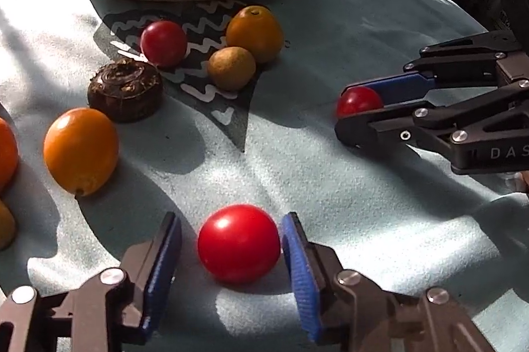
After the dark round fruit @ (127, 91) and the bright red fruit @ (237, 239) trade places, the dark round fruit @ (127, 91) ends up on which side of where it started in the image, left or right?
Right
Using a camera frame where z increases straight out from the lens, is the z value of the dark round fruit @ (127, 91) larger than that of the bright red fruit @ (237, 239)?
Yes
Calling sorted(objects, key=lambda o: o.y) on pixel coordinates with y pointing down, which is first, the bright red fruit @ (237, 239) or the dark round fruit @ (127, 91)?
The dark round fruit
If I put my fingers on the right side of the dark round fruit @ (127, 91), from the camera's view, are they between the dark round fruit @ (127, 91) and the bright red fruit @ (237, 239)?
Yes
With equal real widths, which would appear wider in the image: the bright red fruit @ (237, 239) or the dark round fruit @ (127, 91)?
The bright red fruit
